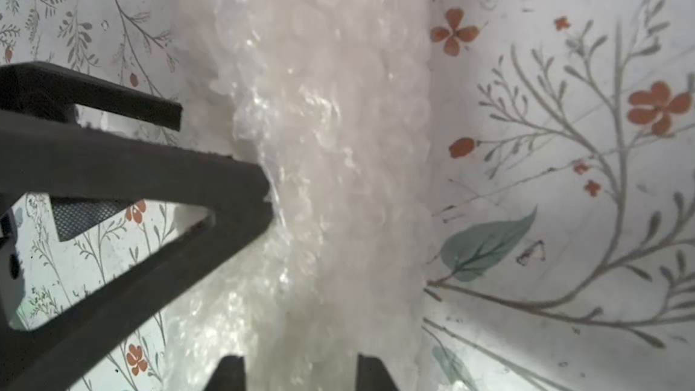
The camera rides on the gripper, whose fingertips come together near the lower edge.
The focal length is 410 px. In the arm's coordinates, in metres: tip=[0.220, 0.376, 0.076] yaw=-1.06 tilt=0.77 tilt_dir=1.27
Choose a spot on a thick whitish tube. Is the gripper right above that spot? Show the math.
Thick whitish tube: pixel (294, 4)
Spot straight below the gripper: (328, 364)
Offset right in the image ≈ -0.006 m
Offset up in the image ≈ 0.088 m
Image right, in the arm's axes = (cos(yaw), sin(yaw)) = (cos(-1.06), sin(-1.06)) = (0.489, -0.872)
Image up, in the arm's axes = (-sin(yaw), cos(yaw)) = (0.872, 0.489)
Move = offset right * image right + offset up * image up = -0.006 * (0.489, -0.872) + 0.088 * (0.872, 0.489) = (0.074, 0.048) m
Target = tip + move = (0.220, 0.376) + (0.074, 0.048) = (0.294, 0.424) m
Distance to move = sqrt(0.074^2 + 0.048^2) = 0.088 m
Lined up (within 0.02 m)? 0.088 >= 0.02, so no
